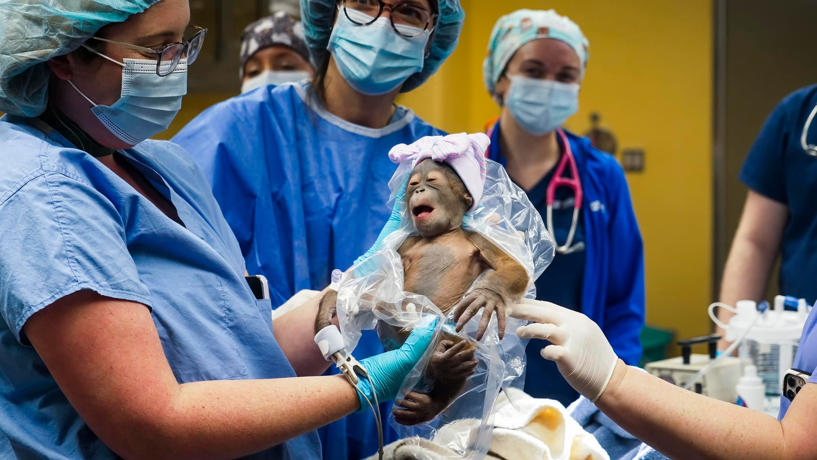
Measured from the camera, the light blue surgical mask located at [142, 100] is 1.45 m away.
Of the two, the pink stethoscope and the clear plastic bag, the farther is the pink stethoscope.
From the surface at [506, 352] to the hair net located at [526, 33] it is 0.90 m.
In camera coordinates, the hair net located at [526, 33] has a depth of 2.21 m.
The depth of the surface at [112, 369] is 1.30 m.
The surface at [527, 59] lies at roughly 2.23 m from the camera.
Of the surface at [345, 112] and the surface at [506, 352], the one nearer the lens is the surface at [506, 352].
In the real scene, the clear plastic bag located at [415, 310] and the pink stethoscope located at [576, 190] are separated by 0.79 m, point to point.
